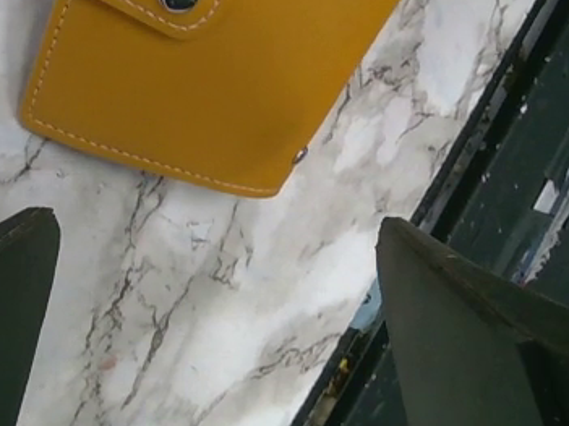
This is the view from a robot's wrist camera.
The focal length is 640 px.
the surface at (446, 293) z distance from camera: 10.3 cm
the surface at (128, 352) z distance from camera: 20.5 cm
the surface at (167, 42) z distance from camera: 15.1 cm
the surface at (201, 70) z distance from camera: 15.8 cm
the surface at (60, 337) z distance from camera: 18.9 cm
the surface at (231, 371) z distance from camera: 23.4 cm
